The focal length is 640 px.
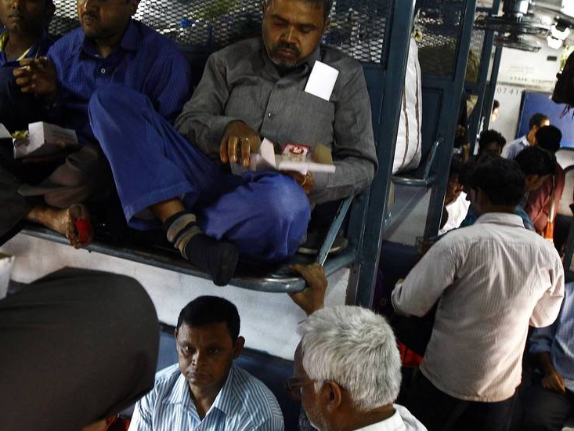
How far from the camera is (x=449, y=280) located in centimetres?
346

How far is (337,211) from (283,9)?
86cm

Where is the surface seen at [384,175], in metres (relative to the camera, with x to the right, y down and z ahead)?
(0.45, -0.18, 2.95)

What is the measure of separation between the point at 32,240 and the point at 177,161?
222 cm

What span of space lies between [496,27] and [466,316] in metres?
5.09

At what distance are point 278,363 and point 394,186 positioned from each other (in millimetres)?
2430

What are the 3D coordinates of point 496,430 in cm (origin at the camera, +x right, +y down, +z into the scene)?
(117, 120, 363)

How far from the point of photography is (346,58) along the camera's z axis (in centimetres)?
278

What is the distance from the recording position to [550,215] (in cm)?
685

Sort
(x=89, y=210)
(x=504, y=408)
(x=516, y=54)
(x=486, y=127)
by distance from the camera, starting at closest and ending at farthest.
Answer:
1. (x=89, y=210)
2. (x=504, y=408)
3. (x=486, y=127)
4. (x=516, y=54)

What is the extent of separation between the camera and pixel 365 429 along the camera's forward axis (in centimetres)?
197

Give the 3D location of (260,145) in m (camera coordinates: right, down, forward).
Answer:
(-0.10, -0.26, 2.37)

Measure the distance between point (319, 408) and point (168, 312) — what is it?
1908 mm

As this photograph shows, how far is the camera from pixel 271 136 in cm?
264

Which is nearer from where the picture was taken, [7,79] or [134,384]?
[134,384]

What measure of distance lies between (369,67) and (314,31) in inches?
15.6

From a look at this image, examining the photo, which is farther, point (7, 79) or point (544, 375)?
point (544, 375)

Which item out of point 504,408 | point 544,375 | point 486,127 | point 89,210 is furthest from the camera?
point 486,127

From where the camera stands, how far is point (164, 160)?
2.24 m

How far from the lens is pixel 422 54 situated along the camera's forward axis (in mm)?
5504

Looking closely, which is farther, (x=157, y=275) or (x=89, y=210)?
(x=157, y=275)

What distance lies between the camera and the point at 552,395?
14.4 feet

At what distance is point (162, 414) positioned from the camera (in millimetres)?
2945
